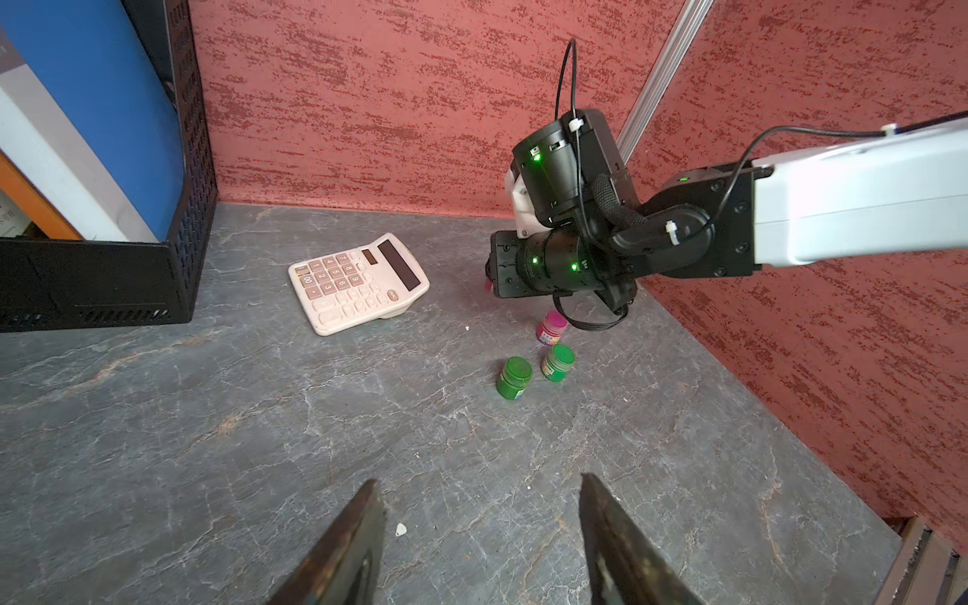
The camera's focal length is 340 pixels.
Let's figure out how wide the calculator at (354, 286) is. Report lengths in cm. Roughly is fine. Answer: 15 cm
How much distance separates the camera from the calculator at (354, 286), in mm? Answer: 426 mm
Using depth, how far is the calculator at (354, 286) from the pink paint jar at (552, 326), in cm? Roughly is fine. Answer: 27 cm
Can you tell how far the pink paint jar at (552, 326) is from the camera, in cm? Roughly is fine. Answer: 48 cm
